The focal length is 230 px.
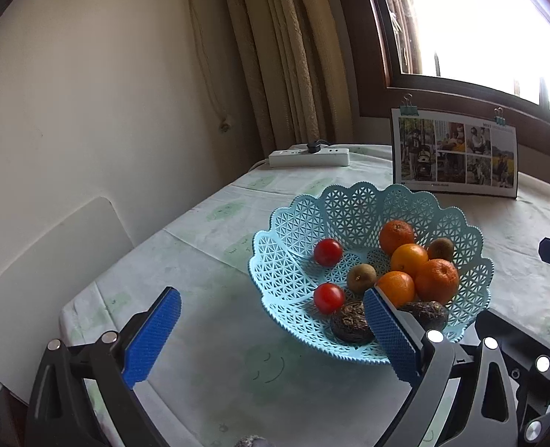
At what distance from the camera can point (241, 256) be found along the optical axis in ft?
0.896

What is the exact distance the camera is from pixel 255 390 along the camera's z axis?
136mm

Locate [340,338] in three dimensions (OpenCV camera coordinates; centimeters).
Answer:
(4.7, 8.1, 14.2)

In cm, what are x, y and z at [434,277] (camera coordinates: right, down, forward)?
(12.2, 4.1, 13.9)

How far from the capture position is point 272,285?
0.598 ft

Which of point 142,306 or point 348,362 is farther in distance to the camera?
point 142,306

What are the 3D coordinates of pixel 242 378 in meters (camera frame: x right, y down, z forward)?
(-0.025, 0.119, 0.145)

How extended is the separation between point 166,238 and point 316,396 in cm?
31.4

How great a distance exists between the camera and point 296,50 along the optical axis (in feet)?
1.886

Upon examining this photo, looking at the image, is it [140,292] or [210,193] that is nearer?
[140,292]

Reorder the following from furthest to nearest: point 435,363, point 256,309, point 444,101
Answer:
point 444,101, point 256,309, point 435,363

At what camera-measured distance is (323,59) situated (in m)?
0.600

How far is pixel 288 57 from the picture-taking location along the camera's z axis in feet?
2.000

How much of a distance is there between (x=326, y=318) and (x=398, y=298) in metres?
0.061

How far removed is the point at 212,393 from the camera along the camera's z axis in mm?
134

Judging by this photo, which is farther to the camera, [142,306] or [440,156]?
[440,156]

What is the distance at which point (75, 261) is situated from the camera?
17.20 inches

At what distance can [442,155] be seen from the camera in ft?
0.977

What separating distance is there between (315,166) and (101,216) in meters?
0.570

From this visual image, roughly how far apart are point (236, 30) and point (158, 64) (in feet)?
1.066

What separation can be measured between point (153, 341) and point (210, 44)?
88.5 centimetres

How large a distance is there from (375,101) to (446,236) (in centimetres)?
70.5

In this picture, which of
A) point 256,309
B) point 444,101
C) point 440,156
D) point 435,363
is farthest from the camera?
point 444,101
